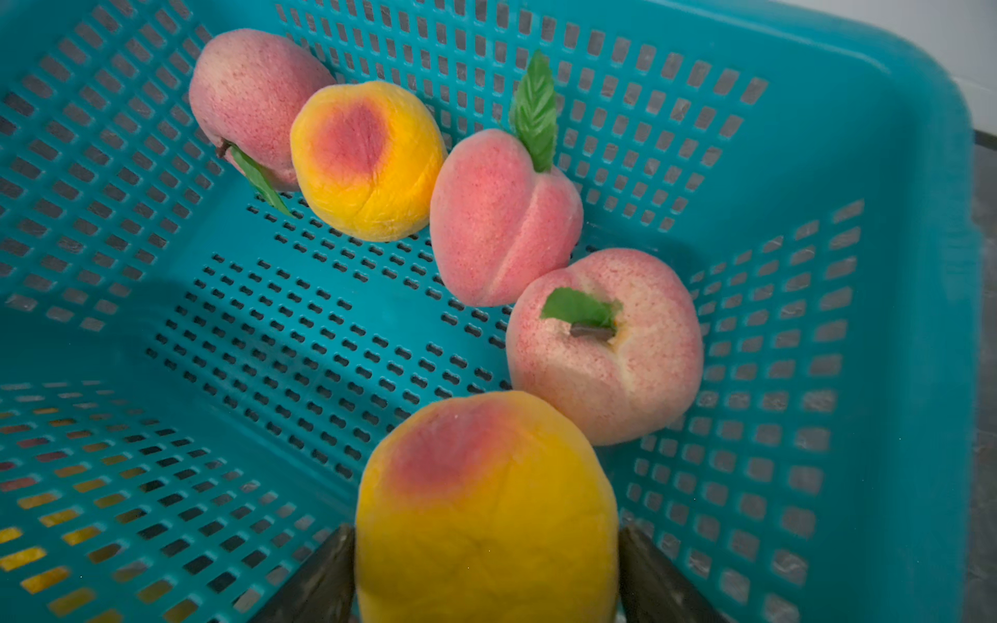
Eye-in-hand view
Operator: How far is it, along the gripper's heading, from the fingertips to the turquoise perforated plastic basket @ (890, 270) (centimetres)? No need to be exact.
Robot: 3 cm
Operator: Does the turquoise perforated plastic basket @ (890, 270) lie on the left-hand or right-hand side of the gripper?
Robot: right
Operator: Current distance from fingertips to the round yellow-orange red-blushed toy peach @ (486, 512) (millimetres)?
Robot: 21 mm
